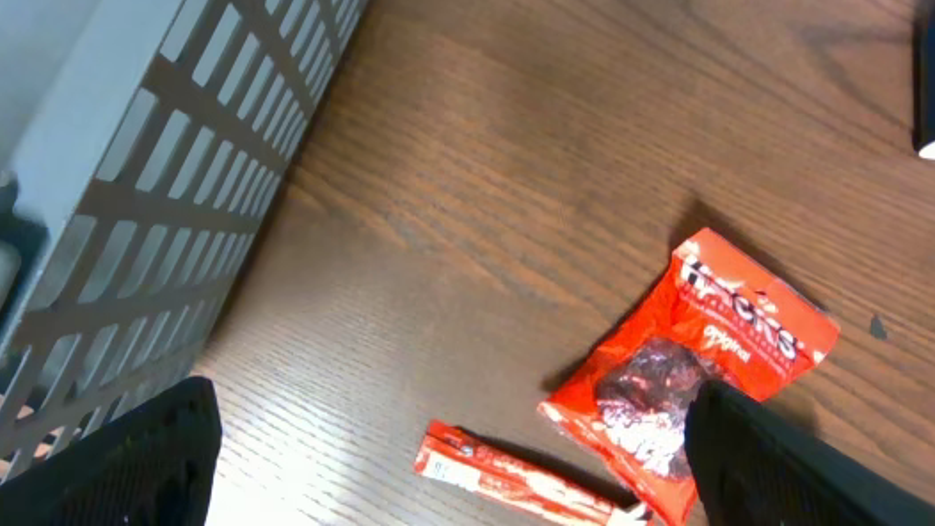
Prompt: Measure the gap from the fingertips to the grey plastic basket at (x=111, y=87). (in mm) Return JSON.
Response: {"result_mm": 94}

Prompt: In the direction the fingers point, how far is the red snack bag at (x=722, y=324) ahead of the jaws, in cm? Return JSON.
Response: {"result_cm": 21.1}

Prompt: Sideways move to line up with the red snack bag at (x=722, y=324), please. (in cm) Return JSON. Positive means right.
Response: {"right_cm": 16.6}

